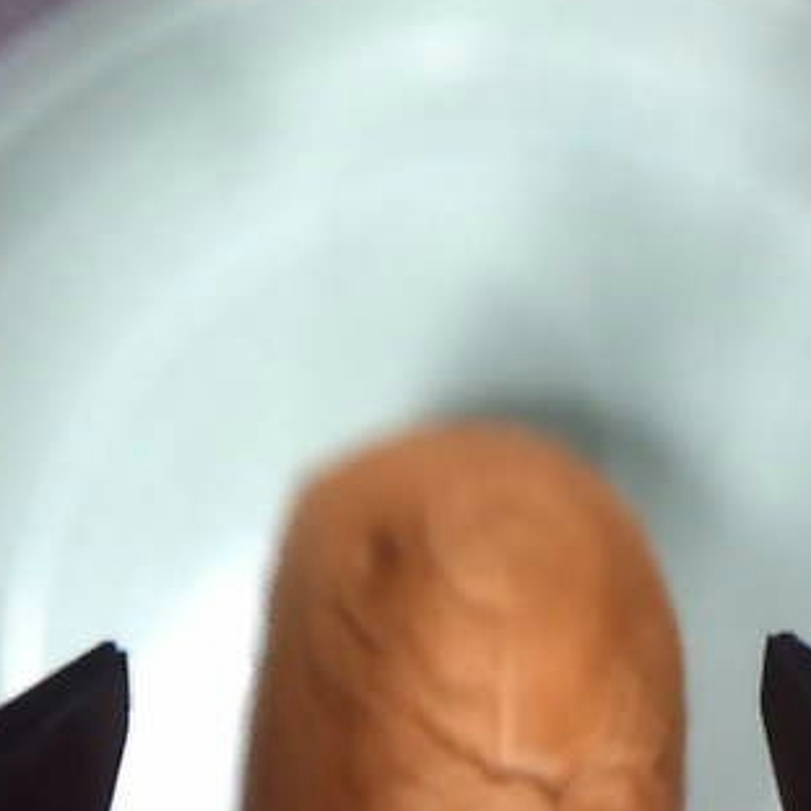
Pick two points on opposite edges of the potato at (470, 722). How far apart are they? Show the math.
True span ≈ 4.7 cm
Edges: (250, 722), (684, 722)
Apparent span = 684 − 250 = 434 px
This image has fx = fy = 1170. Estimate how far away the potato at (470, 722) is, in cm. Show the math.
Distance from the camera = focal length × true span ÷ apparent span = 1170 × 4.7 ÷ 434 = 12.7 cm
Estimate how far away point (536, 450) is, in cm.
14.0
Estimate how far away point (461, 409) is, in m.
0.168
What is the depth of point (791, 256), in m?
0.162
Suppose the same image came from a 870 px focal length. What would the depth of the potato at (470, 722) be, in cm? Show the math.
Distance from the camera = focal length × true span ÷ apparent span = 870 × 4.7 ÷ 434 = 9.4 cm
